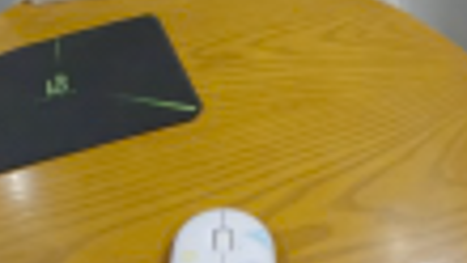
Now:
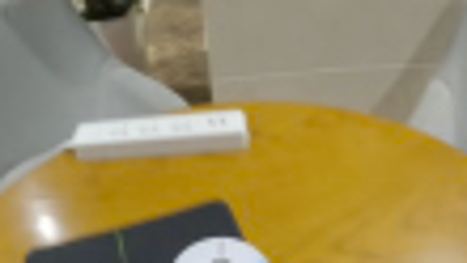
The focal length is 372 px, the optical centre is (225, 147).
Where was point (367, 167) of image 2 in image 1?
[294, 2]
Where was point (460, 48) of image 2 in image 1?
out of view
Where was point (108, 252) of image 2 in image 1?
[44, 53]
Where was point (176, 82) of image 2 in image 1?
hidden
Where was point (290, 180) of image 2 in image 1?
[219, 5]
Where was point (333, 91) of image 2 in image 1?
hidden
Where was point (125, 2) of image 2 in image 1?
out of view
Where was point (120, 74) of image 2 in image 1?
out of view
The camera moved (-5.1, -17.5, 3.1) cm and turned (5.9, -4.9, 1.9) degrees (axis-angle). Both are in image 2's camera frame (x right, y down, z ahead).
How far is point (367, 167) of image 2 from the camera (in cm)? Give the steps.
Match in image 1: (294, 2)
Lens distortion: too large to triangulate
Estimated depth ≈ 44.5 cm
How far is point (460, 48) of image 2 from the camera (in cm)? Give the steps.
Match in image 1: out of view, so can't triangulate
Estimated depth ≈ 79.0 cm
